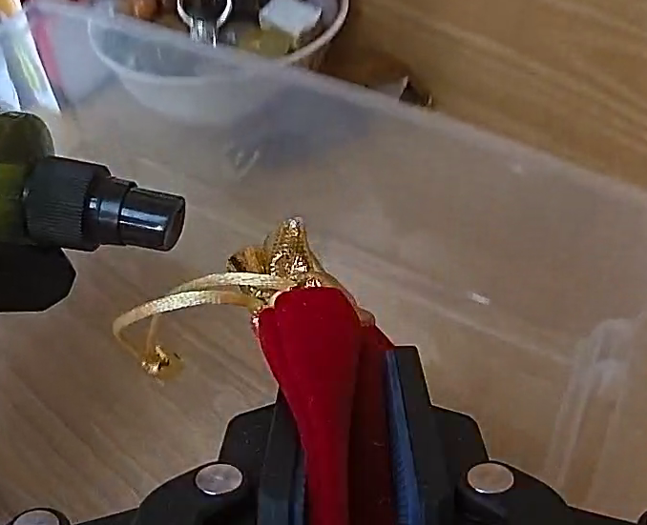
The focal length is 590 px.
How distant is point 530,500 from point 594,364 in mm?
133

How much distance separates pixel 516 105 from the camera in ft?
0.798

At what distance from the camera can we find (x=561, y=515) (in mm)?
69

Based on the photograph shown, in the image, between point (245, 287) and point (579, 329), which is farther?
point (579, 329)

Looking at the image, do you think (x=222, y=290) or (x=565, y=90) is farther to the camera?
(x=565, y=90)

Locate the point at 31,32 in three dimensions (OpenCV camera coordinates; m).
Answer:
(-0.114, -0.087, 0.197)

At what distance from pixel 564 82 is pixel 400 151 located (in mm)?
102

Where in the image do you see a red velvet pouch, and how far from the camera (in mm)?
[334,446], 87 mm

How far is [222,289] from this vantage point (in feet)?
0.416

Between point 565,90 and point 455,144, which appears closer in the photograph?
point 455,144

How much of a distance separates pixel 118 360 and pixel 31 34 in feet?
0.423

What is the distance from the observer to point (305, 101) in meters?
0.173

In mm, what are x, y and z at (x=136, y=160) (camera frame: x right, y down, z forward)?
(-81, -43, 243)

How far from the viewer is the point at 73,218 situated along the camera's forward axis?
0.124 m

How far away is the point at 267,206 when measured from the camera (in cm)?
23.0

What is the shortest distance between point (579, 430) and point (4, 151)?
0.188 metres

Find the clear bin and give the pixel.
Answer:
(639, 312)

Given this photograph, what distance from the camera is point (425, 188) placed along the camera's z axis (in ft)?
0.587

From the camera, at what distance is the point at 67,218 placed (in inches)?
4.85
